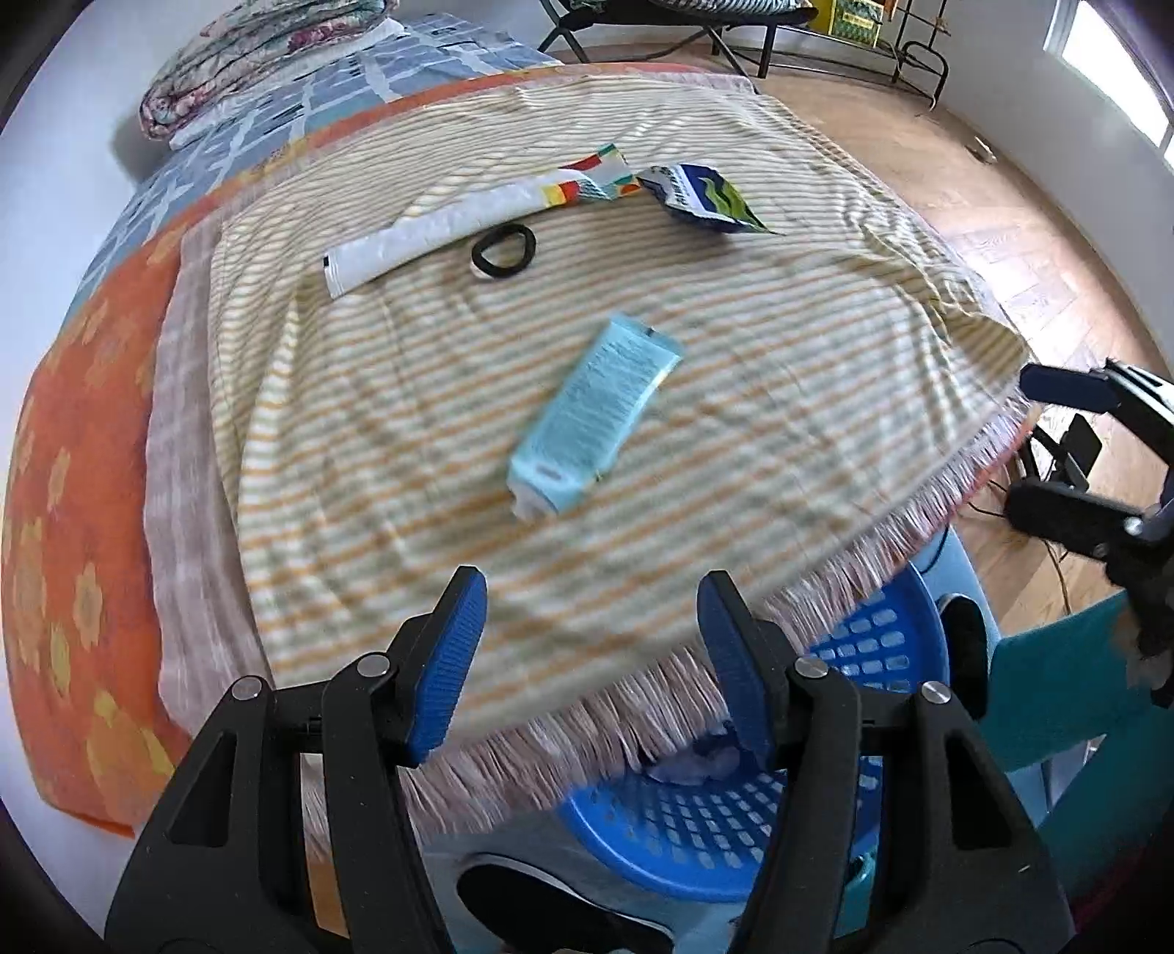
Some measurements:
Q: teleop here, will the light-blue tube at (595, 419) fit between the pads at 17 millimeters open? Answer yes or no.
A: No.
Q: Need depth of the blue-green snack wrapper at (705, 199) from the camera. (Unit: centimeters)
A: 24.1 centimeters.
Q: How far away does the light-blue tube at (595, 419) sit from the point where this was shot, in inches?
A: 7.3 inches.
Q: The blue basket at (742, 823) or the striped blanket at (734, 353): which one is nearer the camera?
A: The striped blanket.
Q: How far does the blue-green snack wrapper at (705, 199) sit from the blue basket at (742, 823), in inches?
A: 17.3 inches.
